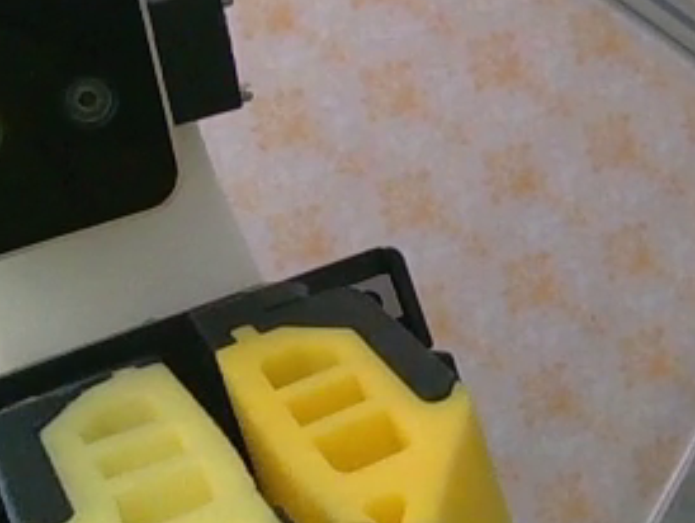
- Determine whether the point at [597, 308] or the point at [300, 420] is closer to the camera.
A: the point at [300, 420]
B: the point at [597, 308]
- A
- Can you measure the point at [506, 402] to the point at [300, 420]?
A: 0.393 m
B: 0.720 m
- B
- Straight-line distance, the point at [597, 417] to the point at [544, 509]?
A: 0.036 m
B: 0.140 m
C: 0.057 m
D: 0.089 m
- D
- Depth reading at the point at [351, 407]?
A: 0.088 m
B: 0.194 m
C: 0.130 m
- C
